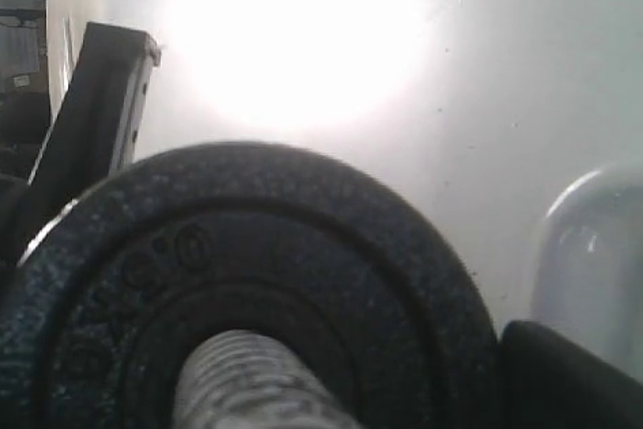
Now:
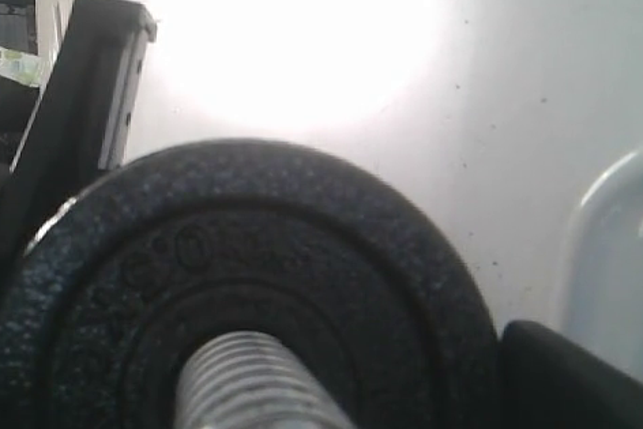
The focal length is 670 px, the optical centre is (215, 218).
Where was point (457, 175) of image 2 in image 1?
[439, 190]
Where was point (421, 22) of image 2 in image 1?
[407, 48]
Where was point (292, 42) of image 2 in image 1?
[290, 63]
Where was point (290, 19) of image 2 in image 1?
[289, 41]
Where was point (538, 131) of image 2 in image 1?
[510, 151]
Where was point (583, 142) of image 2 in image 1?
[549, 162]
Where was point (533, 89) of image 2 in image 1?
[505, 113]
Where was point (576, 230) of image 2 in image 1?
[543, 243]
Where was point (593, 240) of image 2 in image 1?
[557, 252]
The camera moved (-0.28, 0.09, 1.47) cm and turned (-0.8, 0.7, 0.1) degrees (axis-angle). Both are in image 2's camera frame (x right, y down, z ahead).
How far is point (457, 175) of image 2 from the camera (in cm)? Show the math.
Match in image 1: (439, 190)
Lens distortion: small
Corrected for the turn = (439, 190) rotated by (0.8, -0.7, -0.1) degrees = (430, 180)
Shift in x = 430 - 457 = -27 px
Pixels from centre = 430 - 215 = 215 px
Depth = (focal length * move right - pixels from centre * move ahead) / shift = (670 * (-0.28) - 215 * 1.47) / (-27) = (-187.6 - 316.05) / (-27) = -503.65 / (-27) = 18.7 cm
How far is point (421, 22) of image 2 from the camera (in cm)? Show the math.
Match in image 1: (407, 48)
Lens distortion: small
Corrected for the turn = (407, 48) rotated by (0.8, -0.7, -0.1) degrees = (399, 38)
Shift in x = 399 - 421 = -22 px
Pixels from centre = 399 - 215 = 184 px
Depth = (focal length * move right - pixels from centre * move ahead) / shift = (670 * (-0.28) - 184 * 1.47) / (-22) = (-187.6 - 270.48) / (-22) = -458.08 / (-22) = 20.8 cm
